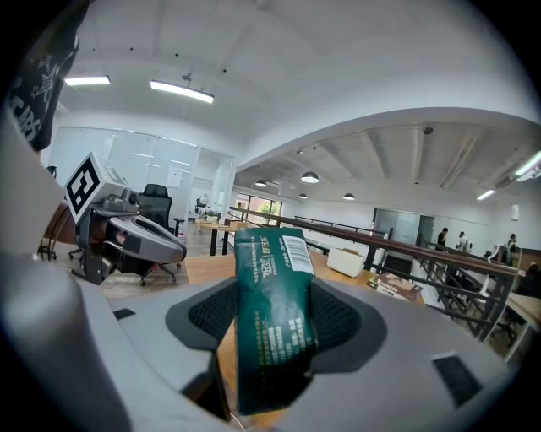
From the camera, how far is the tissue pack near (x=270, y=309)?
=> 0.08 m
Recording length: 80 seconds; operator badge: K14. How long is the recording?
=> 80 seconds
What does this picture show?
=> A gripper holds a dark green printed packet above a wooden surface in a bright, open office with railings, desks, chairs and a few people in the background.
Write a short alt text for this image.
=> A green packet is gripped between two dark fingers in a white-walled office.
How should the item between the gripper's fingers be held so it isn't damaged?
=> Gently, without squeezing it hard.
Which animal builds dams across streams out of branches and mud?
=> The beaver.
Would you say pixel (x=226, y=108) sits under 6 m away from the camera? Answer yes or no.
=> Yes
